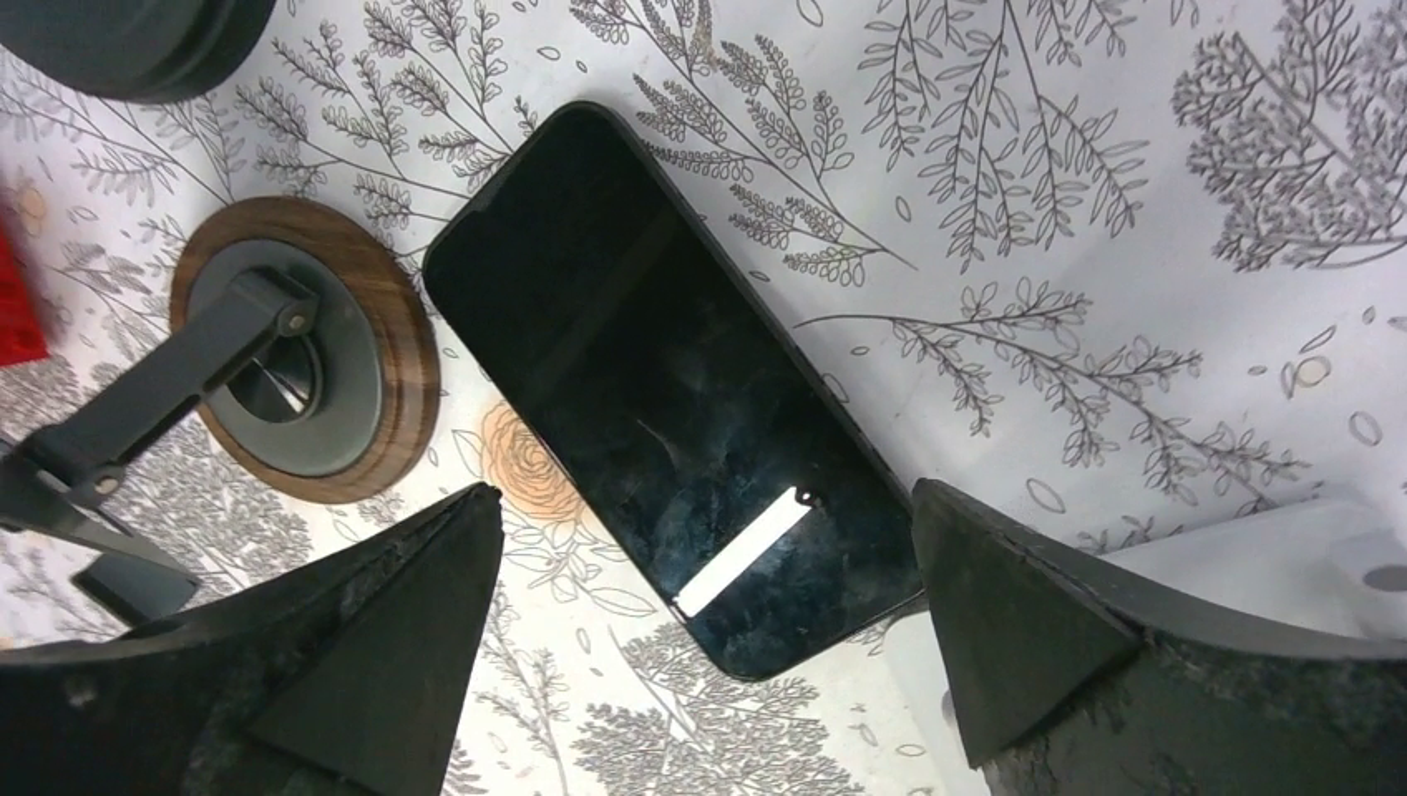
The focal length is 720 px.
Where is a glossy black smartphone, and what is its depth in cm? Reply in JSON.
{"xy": [613, 324], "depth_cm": 18.0}
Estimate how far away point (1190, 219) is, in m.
0.146
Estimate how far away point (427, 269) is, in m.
0.189
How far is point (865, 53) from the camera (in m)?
0.154
